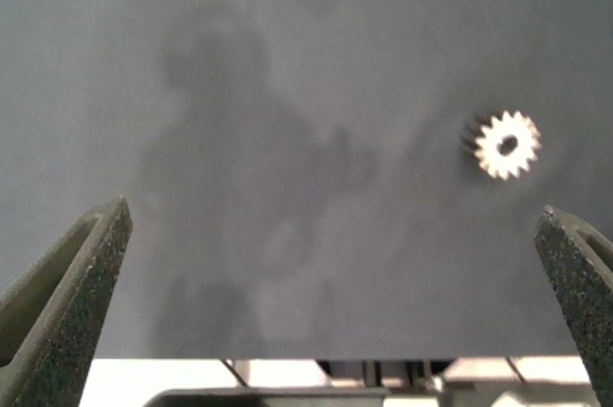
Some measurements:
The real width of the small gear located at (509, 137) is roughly 4.4cm.
